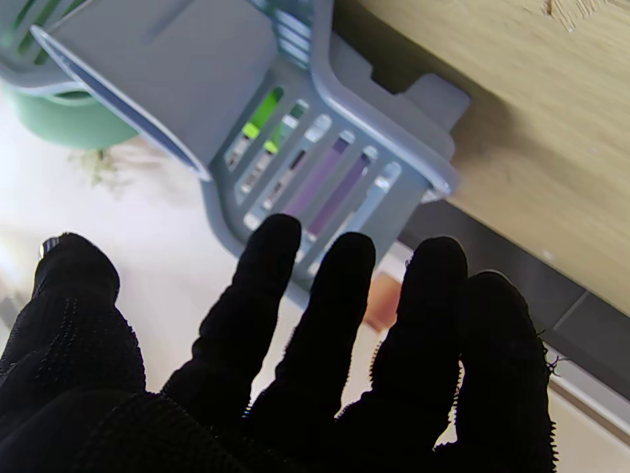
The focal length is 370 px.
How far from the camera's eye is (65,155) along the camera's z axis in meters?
0.826

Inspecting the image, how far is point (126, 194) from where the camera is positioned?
790mm

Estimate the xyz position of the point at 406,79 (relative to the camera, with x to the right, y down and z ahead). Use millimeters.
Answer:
(73, -129, 317)

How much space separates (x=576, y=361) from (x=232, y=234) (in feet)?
1.809

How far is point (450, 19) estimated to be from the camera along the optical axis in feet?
0.731

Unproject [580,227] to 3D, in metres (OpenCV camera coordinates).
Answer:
(0.246, -0.008, 0.380)

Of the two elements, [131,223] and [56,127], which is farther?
[131,223]

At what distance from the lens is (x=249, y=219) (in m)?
0.273

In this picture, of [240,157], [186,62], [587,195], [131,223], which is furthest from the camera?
[131,223]

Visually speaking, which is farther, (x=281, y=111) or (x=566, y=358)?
(x=566, y=358)

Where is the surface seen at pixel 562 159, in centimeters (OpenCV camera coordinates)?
(17.4, -5.5, 28.7)

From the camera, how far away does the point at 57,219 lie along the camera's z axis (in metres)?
0.810

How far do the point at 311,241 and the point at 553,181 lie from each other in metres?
0.204

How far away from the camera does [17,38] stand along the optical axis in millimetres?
277

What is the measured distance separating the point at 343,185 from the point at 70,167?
830mm

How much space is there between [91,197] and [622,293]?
0.958 meters

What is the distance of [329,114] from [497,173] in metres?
0.200

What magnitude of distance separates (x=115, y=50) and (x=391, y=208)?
0.685 ft

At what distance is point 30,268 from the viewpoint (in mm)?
800

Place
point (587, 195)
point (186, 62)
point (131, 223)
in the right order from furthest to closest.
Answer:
point (131, 223) → point (587, 195) → point (186, 62)

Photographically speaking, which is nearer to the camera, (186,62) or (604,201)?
(186,62)

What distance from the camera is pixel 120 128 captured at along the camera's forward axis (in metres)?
0.292

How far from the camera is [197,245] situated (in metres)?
0.735
